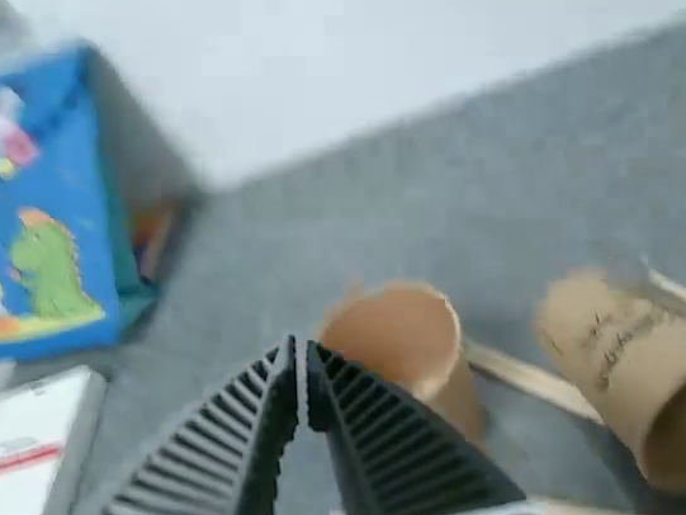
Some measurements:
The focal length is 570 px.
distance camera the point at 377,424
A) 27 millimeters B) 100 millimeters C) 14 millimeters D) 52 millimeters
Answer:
B) 100 millimeters
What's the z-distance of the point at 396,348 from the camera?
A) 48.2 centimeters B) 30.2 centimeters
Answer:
B) 30.2 centimeters
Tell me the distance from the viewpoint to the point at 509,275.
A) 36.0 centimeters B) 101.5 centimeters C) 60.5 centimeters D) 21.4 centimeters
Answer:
A) 36.0 centimeters
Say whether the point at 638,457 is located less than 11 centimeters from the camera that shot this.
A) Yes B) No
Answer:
B) No
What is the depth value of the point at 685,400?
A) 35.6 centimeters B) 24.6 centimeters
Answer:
B) 24.6 centimeters
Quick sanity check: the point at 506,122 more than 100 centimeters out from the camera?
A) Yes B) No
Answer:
B) No
